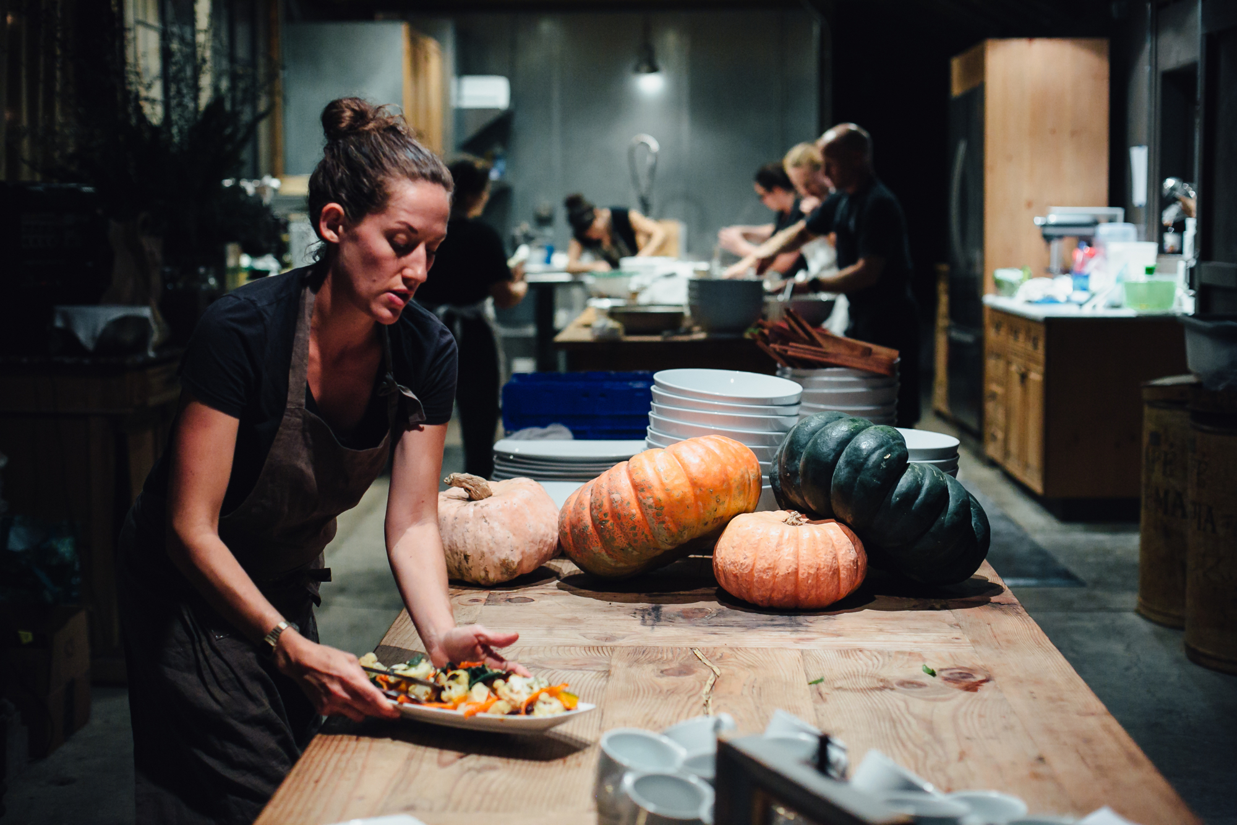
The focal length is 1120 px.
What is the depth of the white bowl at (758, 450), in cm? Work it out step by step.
Edge pixels: (647, 437), (773, 455)
True size ≈ 26.2 cm
Size in pixels = √((773 − 647)² + (455 − 437)²) = 127 px
Depth = focal length × true size / size in pixels = 1120 × 26.2 / 127 = 231.1 cm
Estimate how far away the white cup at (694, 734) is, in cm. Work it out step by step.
Edge pixels: (662, 733), (734, 722)
True size ≈ 7.9 cm
Size in pixels = √((734 − 662)² + (733 − 722)²) = 73 px
Depth = focal length × true size / size in pixels = 1120 × 7.9 / 73 = 121.2 cm
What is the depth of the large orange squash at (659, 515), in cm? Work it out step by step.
Edge pixels: (565, 552), (755, 458)
True size ≈ 37.2 cm
Size in pixels = √((755 − 565)² + (552 − 458)²) = 212 px
Depth = focal length × true size / size in pixels = 1120 × 37.2 / 212 = 196.5 cm
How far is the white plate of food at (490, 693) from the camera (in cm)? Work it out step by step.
Edge pixels: (371, 679), (594, 707)
True size ≈ 27.5 cm
Size in pixels = √((594 − 371)² + (707 − 679)²) = 225 px
Depth = focal length × true size / size in pixels = 1120 × 27.5 / 225 = 136.9 cm
